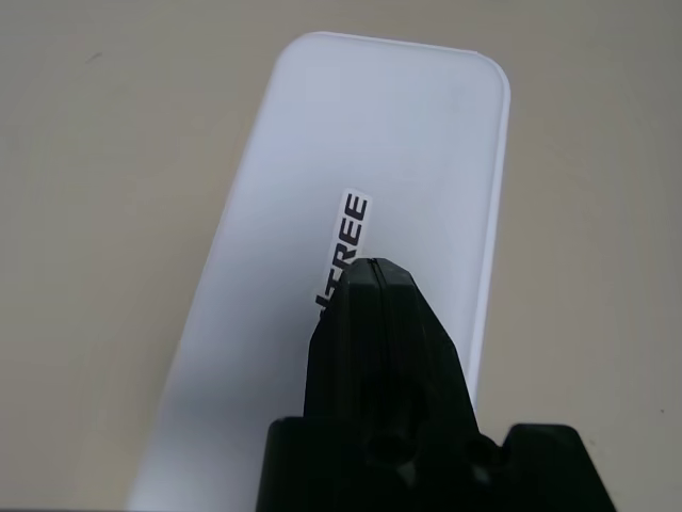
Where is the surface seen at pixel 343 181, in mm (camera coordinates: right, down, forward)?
(1, -23, 129)

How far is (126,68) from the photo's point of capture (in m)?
0.184

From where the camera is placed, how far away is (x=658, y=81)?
162mm

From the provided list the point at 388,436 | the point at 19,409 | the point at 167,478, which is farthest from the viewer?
the point at 19,409

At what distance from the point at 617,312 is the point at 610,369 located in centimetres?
1.9

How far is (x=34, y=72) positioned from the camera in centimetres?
18.6

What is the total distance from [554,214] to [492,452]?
11.3 centimetres

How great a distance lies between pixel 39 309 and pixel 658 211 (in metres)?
0.224

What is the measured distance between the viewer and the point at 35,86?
0.602 feet

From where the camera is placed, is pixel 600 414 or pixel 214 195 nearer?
pixel 600 414

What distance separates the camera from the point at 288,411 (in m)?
0.110

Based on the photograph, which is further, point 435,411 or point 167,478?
point 167,478

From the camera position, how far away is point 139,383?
0.142 meters

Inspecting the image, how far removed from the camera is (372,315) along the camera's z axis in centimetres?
8.2

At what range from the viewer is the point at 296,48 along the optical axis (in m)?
0.157

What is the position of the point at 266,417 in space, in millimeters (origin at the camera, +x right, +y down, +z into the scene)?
(-19, 42, 110)

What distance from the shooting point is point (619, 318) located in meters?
0.137

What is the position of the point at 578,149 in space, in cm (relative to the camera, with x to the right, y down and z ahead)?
(8.9, -4.1, 15.7)

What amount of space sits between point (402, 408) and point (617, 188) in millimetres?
132

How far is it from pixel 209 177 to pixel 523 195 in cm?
11.9

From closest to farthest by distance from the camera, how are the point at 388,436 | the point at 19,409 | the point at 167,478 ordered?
the point at 388,436
the point at 167,478
the point at 19,409

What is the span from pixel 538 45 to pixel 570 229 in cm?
8.2
